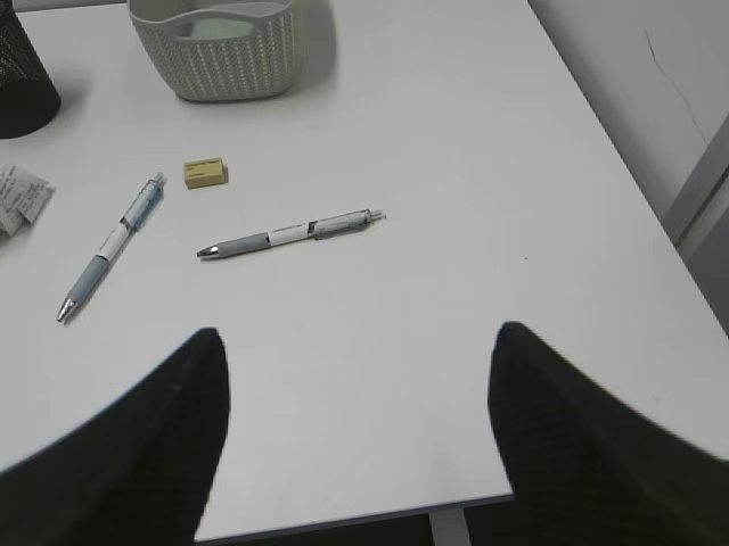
- Which way should the camera turn, right or left, for the eraser to leave the frame before whatever is at the centre of the current view does?
= right
- Pulling the eraser toward the side edge of the photo it's closest to: right or left?
= left
